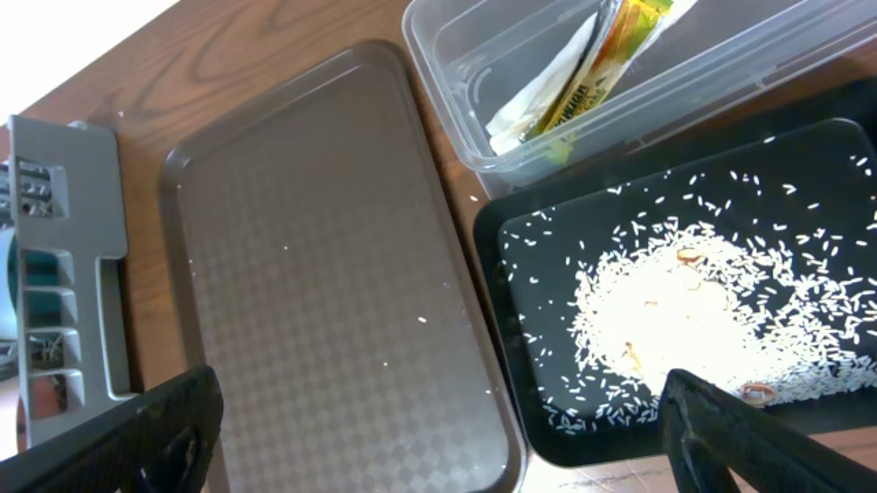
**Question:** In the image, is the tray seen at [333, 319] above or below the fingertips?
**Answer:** above

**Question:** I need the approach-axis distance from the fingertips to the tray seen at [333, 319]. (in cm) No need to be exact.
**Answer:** 26

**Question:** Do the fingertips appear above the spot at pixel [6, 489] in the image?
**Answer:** yes

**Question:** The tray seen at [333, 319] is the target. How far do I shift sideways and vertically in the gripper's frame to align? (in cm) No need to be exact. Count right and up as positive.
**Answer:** (-9, -15)

